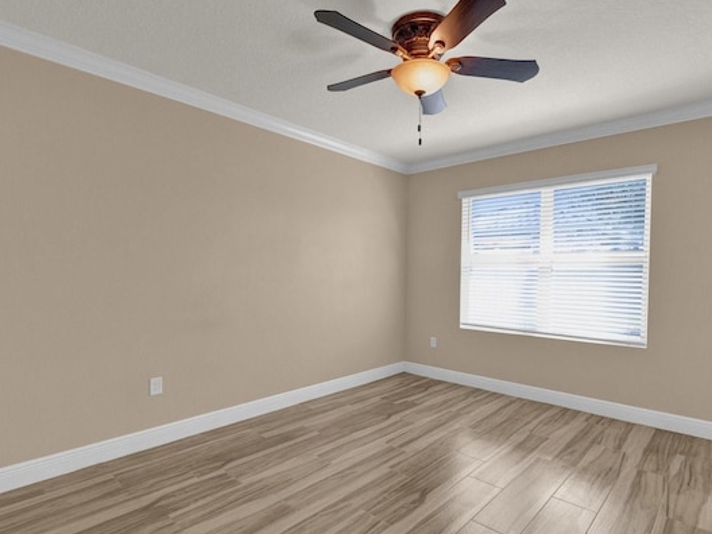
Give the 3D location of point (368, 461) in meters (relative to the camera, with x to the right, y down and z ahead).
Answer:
(0.09, 1.30, 2.62)

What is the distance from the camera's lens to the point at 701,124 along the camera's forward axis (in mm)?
2960

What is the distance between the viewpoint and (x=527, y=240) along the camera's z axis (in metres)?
3.96

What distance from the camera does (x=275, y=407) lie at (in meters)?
3.60

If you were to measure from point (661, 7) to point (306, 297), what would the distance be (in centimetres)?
323

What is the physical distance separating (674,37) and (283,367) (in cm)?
365

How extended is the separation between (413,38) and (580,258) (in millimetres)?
2570

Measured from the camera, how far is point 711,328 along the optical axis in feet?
9.54

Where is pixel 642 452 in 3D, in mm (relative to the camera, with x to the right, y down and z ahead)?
(2034, 1314, 2693)

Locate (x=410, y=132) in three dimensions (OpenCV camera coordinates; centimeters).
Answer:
(53, -129, 377)

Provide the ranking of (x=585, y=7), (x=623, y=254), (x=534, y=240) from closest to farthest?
1. (x=585, y=7)
2. (x=623, y=254)
3. (x=534, y=240)

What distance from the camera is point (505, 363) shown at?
406 cm

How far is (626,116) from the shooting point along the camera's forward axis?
10.7 ft

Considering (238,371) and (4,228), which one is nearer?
(4,228)

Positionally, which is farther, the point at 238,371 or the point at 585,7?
the point at 238,371

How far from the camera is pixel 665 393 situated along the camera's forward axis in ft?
10.2

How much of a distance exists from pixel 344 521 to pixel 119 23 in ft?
9.48

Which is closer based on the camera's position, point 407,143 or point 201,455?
point 201,455

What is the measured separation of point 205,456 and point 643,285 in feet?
12.0

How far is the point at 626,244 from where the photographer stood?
3.29 m

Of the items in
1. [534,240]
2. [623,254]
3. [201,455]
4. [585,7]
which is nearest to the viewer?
[585,7]

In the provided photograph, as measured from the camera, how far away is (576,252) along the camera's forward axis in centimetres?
359

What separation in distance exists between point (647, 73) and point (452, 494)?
2.94 m
